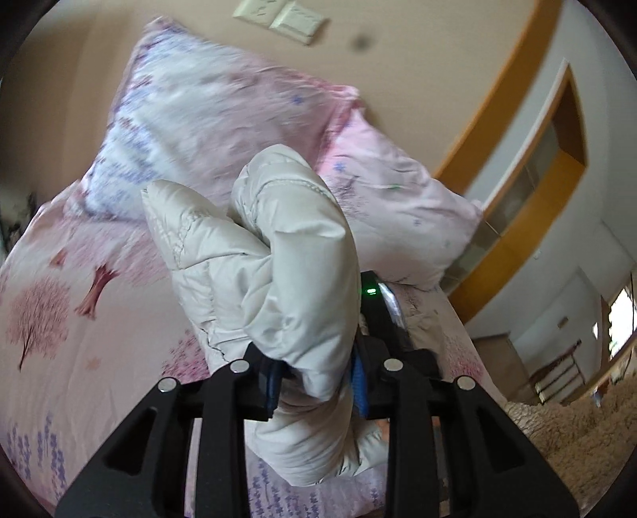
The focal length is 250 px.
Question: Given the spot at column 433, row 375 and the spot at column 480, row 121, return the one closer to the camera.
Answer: spot at column 433, row 375

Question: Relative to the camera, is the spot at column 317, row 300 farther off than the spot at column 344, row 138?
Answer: No

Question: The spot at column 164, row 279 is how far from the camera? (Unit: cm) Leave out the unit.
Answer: 31.8

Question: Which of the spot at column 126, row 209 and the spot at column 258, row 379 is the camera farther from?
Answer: spot at column 126, row 209

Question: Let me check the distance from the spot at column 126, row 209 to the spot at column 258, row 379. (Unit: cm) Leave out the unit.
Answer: 42.3

